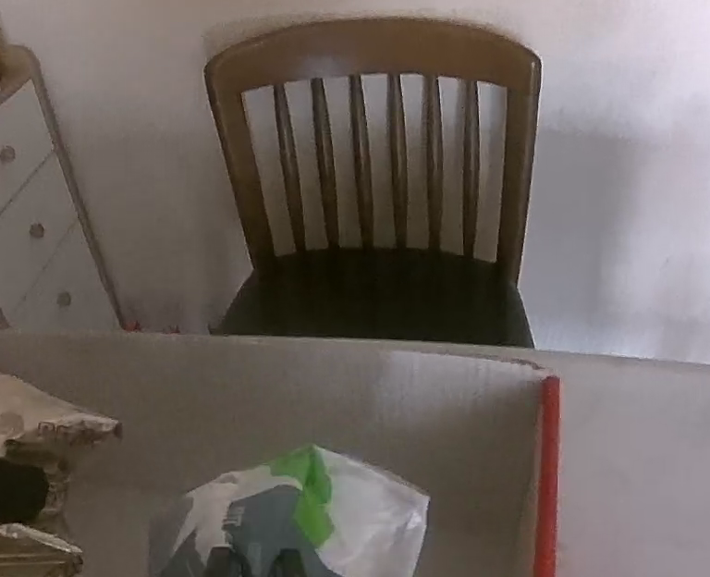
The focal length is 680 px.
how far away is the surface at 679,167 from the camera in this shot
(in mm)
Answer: Its depth is about 999 mm.
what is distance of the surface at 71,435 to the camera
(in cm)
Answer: Close to 21.5 cm.
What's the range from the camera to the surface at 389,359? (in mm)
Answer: Approximately 260 mm.
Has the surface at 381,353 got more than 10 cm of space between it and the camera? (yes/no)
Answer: Yes.
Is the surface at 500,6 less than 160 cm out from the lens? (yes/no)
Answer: Yes.
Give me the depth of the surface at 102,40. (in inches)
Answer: The surface at 102,40 sits about 37.2 in away.
